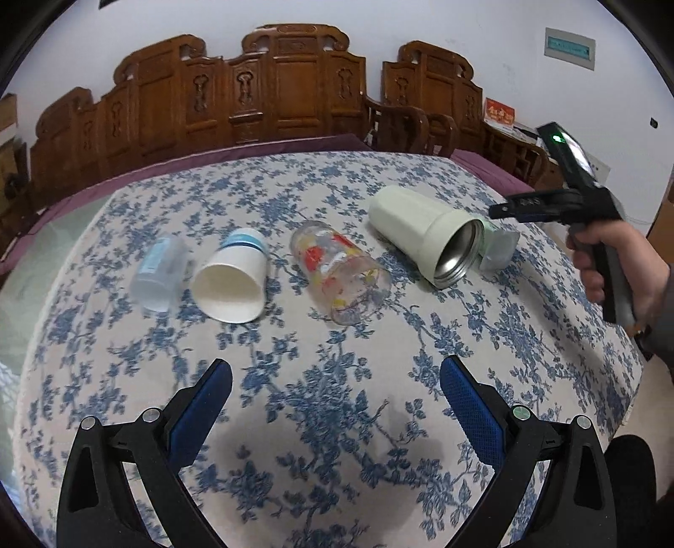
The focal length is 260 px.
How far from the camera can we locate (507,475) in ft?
0.14

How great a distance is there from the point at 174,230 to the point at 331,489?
398 millimetres

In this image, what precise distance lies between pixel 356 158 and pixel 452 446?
0.63 metres

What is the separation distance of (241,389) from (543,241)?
0.59 meters

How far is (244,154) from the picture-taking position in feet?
3.03

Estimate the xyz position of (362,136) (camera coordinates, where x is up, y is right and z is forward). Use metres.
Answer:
(0.745, 0.131, 1.131)

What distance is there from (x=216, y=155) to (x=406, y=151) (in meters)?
0.79

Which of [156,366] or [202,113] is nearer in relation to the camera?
[156,366]

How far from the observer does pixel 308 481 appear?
14.7 cm

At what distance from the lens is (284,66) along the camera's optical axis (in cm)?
88.8

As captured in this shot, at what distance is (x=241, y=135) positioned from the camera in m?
1.02

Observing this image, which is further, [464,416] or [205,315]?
[205,315]

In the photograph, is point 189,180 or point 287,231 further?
point 189,180

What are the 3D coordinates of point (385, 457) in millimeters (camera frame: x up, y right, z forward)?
(-129, 37, 163)

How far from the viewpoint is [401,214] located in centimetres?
28.5

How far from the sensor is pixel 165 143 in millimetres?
915

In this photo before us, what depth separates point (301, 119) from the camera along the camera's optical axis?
1.06 m
